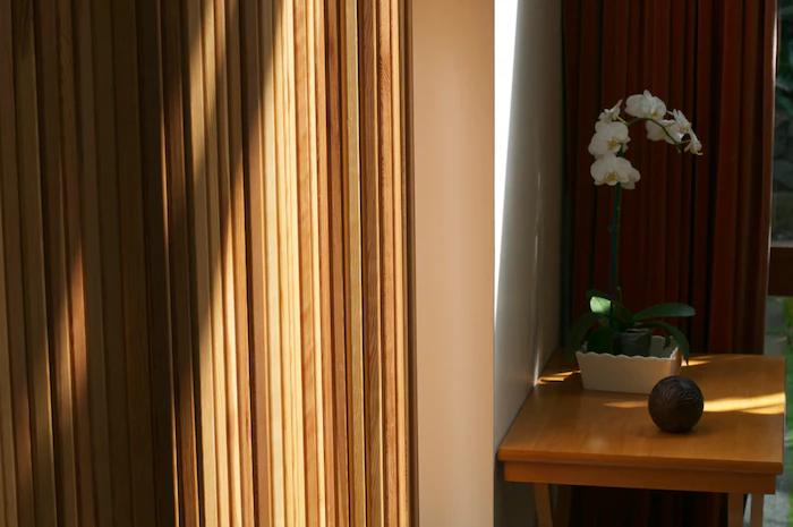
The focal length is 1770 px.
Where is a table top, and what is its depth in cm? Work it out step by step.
Position in the image: (634, 432)
Opposite edges: (505, 436), (784, 414)
Size in the image = sqrt((784 - 505)^2 + (436 - 414)^2) = 280 px
Physical size ≈ 48.0 cm
Distance = focal length * physical size / size in the image = 1770 * 48.0 / 280 = 303.4 cm
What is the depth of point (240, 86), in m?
2.140
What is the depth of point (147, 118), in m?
2.017
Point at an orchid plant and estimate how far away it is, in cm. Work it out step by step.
Position in the image: (619, 183)
Opposite edges: (619, 350), (639, 94)
Size in the image = sqrt((639 - 619)^2 + (350 - 94)^2) = 257 px
Physical size ≈ 47.8 cm
Distance = focal length * physical size / size in the image = 1770 * 47.8 / 257 = 329.2 cm
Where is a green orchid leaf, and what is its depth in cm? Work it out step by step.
Position in the image: (665, 312)
Opposite edges: (633, 315), (693, 308)
Size in the image = sqrt((693 - 633)^2 + (315 - 308)^2) = 60 px
Physical size ≈ 11.3 cm
Distance = focal length * physical size / size in the image = 1770 * 11.3 / 60 = 333.4 cm
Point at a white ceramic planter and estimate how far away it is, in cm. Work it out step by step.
Position in the image: (629, 368)
Opposite edges: (581, 375), (680, 362)
Size in the image = sqrt((680 - 581)^2 + (375 - 362)^2) = 100 px
Physical size ≈ 18.3 cm
Distance = focal length * physical size / size in the image = 1770 * 18.3 / 100 = 323.9 cm
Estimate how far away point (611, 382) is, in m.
3.256
